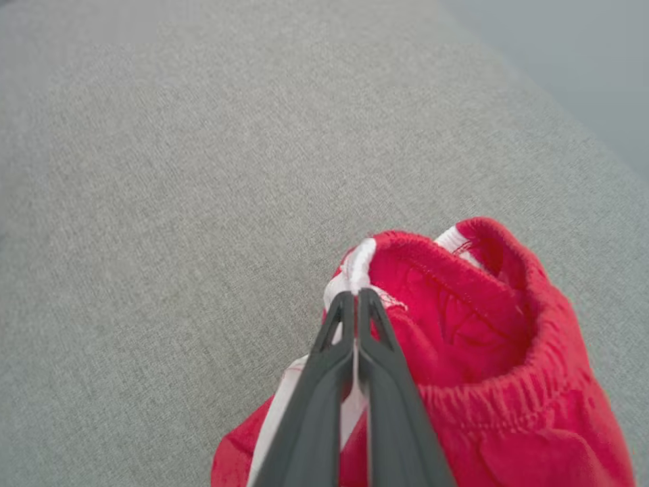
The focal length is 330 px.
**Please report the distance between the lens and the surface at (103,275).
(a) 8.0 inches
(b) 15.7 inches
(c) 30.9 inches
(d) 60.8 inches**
a

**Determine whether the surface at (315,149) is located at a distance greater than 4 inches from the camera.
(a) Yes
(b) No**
a

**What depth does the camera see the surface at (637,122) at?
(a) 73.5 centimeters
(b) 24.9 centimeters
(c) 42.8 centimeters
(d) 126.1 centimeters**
c

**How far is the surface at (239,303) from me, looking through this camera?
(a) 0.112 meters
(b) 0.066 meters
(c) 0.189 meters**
c

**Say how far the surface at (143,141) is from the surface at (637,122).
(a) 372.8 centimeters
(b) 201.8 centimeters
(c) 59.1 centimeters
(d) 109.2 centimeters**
c

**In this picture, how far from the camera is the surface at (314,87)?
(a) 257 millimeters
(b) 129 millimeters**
a

